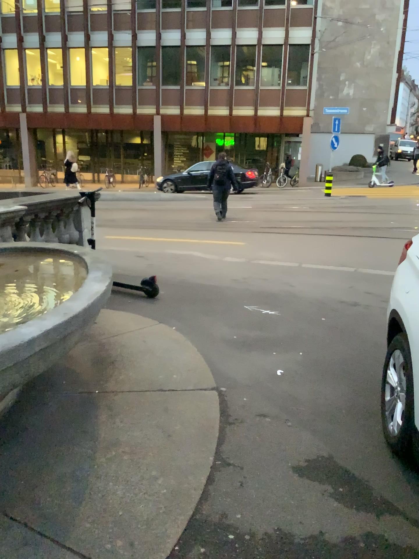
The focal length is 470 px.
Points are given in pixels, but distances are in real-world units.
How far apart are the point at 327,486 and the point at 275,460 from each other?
0.30 metres

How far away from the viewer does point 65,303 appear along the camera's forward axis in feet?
7.84

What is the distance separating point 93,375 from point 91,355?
328 mm

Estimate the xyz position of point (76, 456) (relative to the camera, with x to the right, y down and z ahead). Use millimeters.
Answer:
(-691, 955, 2430)

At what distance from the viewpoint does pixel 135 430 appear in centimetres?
268

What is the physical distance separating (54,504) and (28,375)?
1.93 feet

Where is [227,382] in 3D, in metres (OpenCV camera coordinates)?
(0.13, 0.77, 3.30)

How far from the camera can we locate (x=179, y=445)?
8.39 ft

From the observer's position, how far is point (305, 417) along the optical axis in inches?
113

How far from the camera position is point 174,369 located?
3.48 meters

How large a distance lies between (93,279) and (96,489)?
1199 millimetres

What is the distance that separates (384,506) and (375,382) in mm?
1235

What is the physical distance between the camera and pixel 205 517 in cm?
206

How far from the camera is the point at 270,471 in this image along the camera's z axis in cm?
237

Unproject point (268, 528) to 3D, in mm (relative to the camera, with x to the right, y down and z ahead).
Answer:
(258, 1101, 2010)

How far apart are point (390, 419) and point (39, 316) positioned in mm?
1974

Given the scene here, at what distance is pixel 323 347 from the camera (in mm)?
3873

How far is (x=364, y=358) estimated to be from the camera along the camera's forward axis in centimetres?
367
